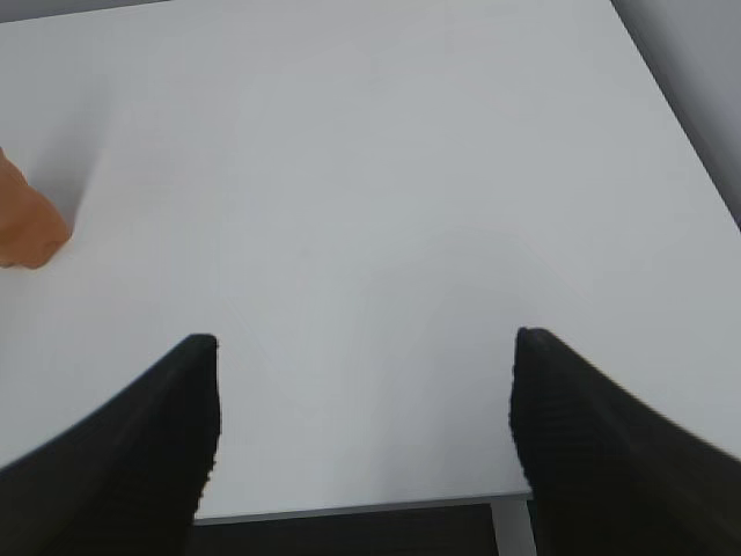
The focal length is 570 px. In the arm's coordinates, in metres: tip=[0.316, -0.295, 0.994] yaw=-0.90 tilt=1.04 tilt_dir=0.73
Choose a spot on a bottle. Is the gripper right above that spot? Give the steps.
Bottle: at (23, 225)
Going straight down, the gripper lands at: (409, 547)
Gap right in the picture ≈ -0.279 m
Gap up in the picture ≈ 0.226 m
Picture right, in the arm's axes = (cos(yaw), sin(yaw)) = (cos(-0.90), sin(-0.90)) = (0.622, -0.783)
Picture up, in the arm's axes = (-sin(yaw), cos(yaw)) = (0.783, 0.622)
Move = gap right × picture right + gap up × picture up = -0.279 × (0.622, -0.783) + 0.226 × (0.783, 0.622) = (0.003, 0.359) m
Goal = tip + move = (0.316, -0.295) + (0.003, 0.359) = (0.319, 0.064) m
Distance to move = √(0.003² + 0.359²) = 0.359 m
Lined up (within 0.02 m)? 0.359 ≥ 0.02, so no
